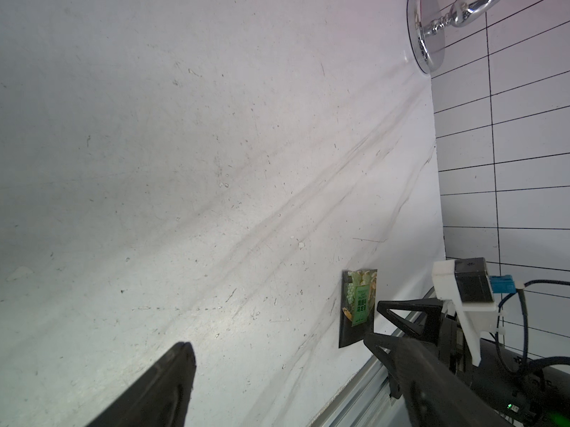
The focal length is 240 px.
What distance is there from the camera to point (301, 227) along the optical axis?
0.854 feet

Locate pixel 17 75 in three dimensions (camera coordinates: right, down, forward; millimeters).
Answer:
(-139, -67, 128)

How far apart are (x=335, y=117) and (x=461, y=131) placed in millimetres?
441

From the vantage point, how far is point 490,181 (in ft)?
1.761

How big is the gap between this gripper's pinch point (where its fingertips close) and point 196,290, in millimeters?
115

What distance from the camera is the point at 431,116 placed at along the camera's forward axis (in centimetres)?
52.6

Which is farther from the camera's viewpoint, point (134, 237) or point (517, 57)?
point (517, 57)

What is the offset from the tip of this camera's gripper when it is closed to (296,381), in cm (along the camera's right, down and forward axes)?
(1.1, 11.6, 15.7)

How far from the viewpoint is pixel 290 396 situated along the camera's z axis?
246 mm

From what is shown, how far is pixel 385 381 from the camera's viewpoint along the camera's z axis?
0.372m

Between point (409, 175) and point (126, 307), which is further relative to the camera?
point (409, 175)

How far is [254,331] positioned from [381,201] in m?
0.267

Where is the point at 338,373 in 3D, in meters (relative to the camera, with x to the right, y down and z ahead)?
(0.067, 0.188, 0.297)

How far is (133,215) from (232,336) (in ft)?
0.396

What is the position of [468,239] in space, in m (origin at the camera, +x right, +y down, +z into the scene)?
(0.452, 0.060, 0.584)

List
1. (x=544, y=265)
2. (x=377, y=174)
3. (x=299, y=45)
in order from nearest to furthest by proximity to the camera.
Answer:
1. (x=299, y=45)
2. (x=377, y=174)
3. (x=544, y=265)

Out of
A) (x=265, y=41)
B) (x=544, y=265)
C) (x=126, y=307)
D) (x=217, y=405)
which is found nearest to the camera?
(x=126, y=307)

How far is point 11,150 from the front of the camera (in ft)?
0.413

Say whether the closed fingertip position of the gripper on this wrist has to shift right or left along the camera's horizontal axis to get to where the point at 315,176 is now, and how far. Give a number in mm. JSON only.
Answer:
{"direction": "right", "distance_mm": 34}

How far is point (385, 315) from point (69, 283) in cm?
32.4

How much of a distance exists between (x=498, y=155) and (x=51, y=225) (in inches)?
28.42

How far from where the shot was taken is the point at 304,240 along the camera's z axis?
26.3 centimetres

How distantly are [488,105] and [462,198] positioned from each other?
197 mm

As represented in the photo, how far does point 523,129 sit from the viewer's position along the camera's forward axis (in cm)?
48.4

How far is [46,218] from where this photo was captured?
0.438 ft

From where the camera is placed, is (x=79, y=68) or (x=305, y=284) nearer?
(x=79, y=68)

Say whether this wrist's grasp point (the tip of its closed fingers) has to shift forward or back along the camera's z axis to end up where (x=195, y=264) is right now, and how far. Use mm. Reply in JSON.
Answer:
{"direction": "forward", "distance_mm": 91}
